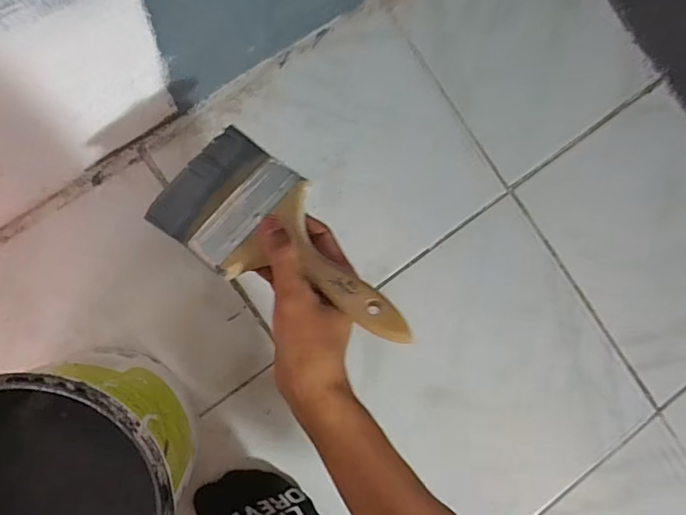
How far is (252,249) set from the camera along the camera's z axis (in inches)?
13.91

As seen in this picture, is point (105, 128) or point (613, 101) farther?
point (613, 101)

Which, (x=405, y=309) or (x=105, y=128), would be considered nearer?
(x=105, y=128)

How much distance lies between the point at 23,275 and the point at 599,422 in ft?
2.013

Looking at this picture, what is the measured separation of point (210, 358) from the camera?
0.483 m

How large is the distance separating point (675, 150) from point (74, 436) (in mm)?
701

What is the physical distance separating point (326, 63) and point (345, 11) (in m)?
0.060

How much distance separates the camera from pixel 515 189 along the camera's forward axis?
551mm

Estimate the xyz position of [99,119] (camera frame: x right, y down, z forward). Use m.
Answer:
(-0.202, -0.114, 0.407)

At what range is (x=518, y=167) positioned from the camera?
0.548 metres

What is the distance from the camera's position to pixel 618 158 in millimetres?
595

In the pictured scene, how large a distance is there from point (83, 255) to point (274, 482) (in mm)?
289

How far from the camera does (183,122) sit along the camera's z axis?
0.495 meters

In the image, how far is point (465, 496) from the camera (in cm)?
51.4

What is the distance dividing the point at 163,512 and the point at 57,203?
320 mm

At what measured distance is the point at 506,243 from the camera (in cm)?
53.1

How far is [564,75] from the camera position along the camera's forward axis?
579 mm

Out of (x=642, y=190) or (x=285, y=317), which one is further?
(x=642, y=190)

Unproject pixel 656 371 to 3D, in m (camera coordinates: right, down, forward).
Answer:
(0.357, 0.130, 0.570)

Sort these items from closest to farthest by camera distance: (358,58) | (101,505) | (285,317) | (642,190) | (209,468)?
(285,317) → (101,505) → (209,468) → (358,58) → (642,190)

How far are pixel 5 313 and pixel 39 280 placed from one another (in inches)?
1.64

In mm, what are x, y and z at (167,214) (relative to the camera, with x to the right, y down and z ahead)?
(-133, -32, 370)

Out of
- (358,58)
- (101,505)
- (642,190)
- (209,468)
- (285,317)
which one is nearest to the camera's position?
(285,317)
